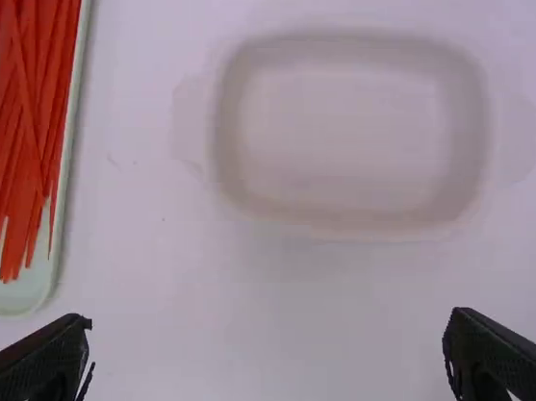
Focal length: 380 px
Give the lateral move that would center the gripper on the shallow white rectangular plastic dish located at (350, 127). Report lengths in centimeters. Roughly 6.3 centimeters to the right for the shallow white rectangular plastic dish located at (350, 127).
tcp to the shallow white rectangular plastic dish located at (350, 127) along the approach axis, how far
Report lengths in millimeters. Roughly 212 millimeters ahead of the tips.
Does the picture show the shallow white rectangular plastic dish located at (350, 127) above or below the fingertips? In the picture, the shallow white rectangular plastic dish located at (350, 127) is above the fingertips.
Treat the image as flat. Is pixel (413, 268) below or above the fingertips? Pixel (413, 268) appears above the fingertips in the image.
